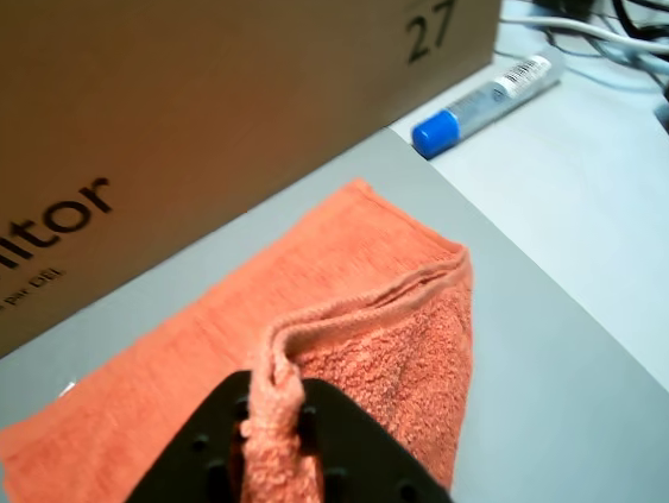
[request] Can you tell how far the spot at pixel (132,27) is from the camera? In inches, please.
[reply] Approximately 6 in.
[request] distance from camera to the spot at pixel (638,491)? In inches, please.
[reply] Approximately 7 in.
[request] In the actual world, the spot at pixel (161,45) is how far from the spot at pixel (638,491)? In inches, please.
[reply] Approximately 6 in.
[request] How far is the spot at pixel (161,45) from me, looking through this camera? In inches, please.
[reply] Approximately 7 in.
[request] Could you tell me how far apart the spot at pixel (76,199) and the spot at pixel (152,25) really are? In inches, please.
[reply] Approximately 2 in.
[request] For this image, determine the depth of the spot at pixel (76,199). In inches, please.
[reply] Approximately 7 in.
[request] So how far away from us is the spot at pixel (149,79) in this picture? In inches, please.
[reply] Approximately 7 in.
